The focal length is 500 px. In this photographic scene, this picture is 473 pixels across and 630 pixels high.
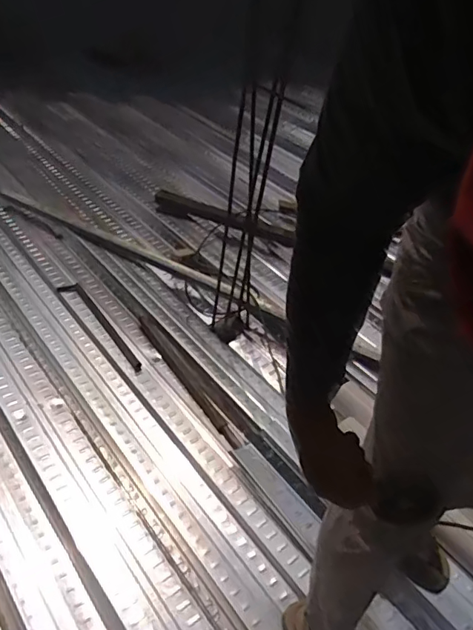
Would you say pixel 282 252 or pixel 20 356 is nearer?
pixel 20 356

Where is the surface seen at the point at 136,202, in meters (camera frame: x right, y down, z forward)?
(-0.424, -0.478, 2.109)

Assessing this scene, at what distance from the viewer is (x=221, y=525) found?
3.527 feet

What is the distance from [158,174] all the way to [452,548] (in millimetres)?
1870

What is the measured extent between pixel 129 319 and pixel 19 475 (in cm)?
60.0

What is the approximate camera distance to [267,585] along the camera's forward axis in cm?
100.6

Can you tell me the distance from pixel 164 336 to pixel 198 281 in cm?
31.0

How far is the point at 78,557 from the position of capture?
0.994 metres

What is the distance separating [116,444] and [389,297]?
2.935ft

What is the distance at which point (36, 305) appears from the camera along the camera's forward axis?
1.567m

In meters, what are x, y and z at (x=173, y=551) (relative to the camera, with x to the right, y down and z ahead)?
(-0.137, 0.511, 1.074)

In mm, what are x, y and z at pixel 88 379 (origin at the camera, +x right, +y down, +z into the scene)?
(-401, 176, 1343)

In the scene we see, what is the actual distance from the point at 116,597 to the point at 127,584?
0.030 m

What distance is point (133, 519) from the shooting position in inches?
43.40

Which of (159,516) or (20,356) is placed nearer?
(159,516)

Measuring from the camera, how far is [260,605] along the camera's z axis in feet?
3.208

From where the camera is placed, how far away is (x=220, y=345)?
59.84 inches

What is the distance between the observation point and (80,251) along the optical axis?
1.815 metres

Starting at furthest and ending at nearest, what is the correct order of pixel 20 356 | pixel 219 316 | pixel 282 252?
pixel 282 252, pixel 219 316, pixel 20 356

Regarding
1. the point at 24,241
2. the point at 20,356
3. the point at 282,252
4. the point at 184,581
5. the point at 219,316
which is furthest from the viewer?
the point at 282,252

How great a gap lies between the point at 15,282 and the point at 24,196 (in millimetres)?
509

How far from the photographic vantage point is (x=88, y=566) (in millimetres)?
985
